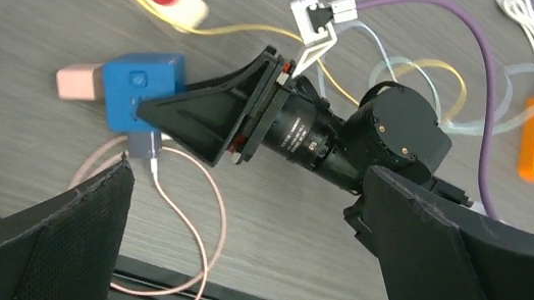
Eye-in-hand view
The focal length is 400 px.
Q1. Which horizontal side of the small pink block at column 79, row 83 does the robot's hand occupy in the photo?
A1. Right.

Q2. Will moving the gripper forward by 90 mm undershoot the small pink block at column 79, row 83 at the fingertips? Reply YES or NO.
A2. YES.

